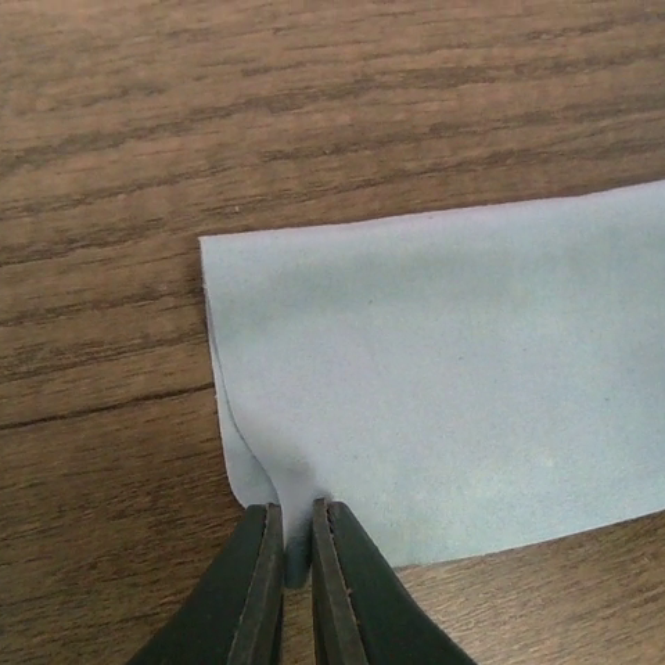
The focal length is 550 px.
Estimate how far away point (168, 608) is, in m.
0.100
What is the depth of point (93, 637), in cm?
9.8
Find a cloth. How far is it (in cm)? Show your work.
Position in the image: (493, 377)
Edge pixels: (464, 210), (509, 548)
Size in pixels = √((509 − 464)² + (548 − 210)²) = 341 px
Physical size ≈ 7.2 cm
Depth = focal length × physical size ÷ size in pixels = 550 × 7.2 ÷ 341 = 11.6 cm
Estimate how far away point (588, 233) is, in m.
0.121
